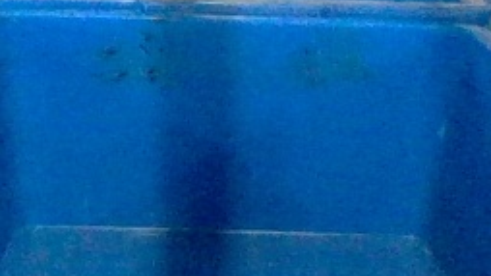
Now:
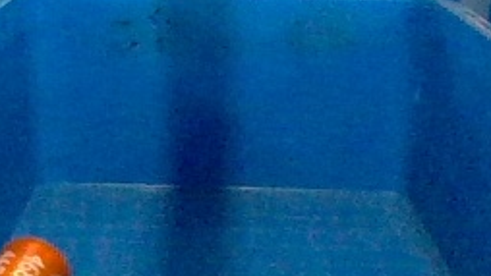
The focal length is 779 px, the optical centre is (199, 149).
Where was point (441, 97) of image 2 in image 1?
[471, 141]
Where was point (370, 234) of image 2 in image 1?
out of view
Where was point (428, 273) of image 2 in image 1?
out of view
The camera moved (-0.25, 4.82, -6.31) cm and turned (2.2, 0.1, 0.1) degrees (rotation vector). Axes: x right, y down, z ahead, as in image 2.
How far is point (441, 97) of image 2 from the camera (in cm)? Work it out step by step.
Same point in image 1: (471, 141)
Lens distortion: small
With the camera's turn undone = (471, 141) rotated by (-2.2, -0.1, -0.1) degrees = (470, 170)
Shift in y = 170 − 97 = 73 px
Pixels from centre = 170 − 149 = 21 px
Depth = (focal length × move down − pixels from centre × move ahead) / shift = (779 × 4.82 − 21 × (-6.31)) / 73 = (3754.78 − (-132.51)) / 73 = 3887.29 / 73 = 53.3 cm
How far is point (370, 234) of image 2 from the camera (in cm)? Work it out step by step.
Same point in image 1: out of view, so can't triangulate
Estimated depth ≈ 55.4 cm
